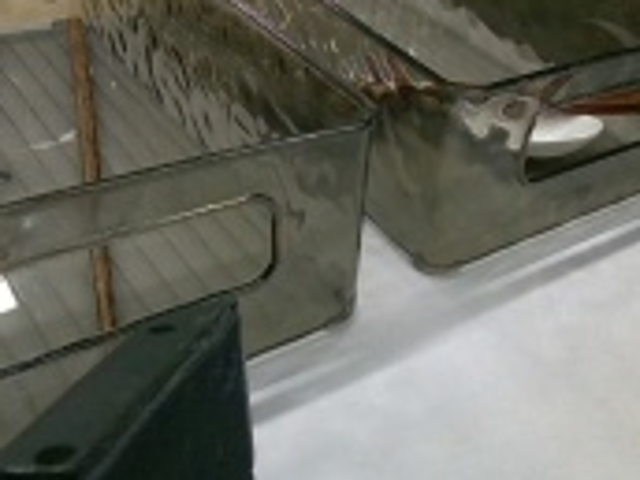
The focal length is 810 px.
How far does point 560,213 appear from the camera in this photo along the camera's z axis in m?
0.32

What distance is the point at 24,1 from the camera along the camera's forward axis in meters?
0.43

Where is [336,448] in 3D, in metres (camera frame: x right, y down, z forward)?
(0.005, 0.060, 0.234)

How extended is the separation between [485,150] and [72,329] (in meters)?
0.14

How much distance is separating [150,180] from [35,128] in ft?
0.59

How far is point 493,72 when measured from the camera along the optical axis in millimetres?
436

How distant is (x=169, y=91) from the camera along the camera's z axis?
36.7cm

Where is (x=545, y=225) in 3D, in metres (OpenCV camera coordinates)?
(0.090, -0.006, 0.315)

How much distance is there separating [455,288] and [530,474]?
0.08 m

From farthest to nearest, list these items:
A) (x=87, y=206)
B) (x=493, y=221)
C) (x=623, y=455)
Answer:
1. (x=493, y=221)
2. (x=623, y=455)
3. (x=87, y=206)

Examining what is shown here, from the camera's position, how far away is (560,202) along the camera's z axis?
311 mm

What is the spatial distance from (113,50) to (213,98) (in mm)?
107

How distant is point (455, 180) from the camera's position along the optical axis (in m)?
0.27

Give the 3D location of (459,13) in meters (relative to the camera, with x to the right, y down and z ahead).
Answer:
(0.083, -0.133, 0.475)

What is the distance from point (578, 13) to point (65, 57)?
0.809 feet

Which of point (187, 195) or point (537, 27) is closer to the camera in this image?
point (187, 195)

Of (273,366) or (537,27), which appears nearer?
(273,366)

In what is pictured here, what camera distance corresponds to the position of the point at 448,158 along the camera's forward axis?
26.4cm

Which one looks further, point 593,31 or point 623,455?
point 593,31

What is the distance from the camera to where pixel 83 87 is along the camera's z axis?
38.8 cm

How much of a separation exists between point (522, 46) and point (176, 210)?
0.28m

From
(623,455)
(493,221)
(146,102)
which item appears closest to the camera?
(623,455)

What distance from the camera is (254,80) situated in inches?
11.55
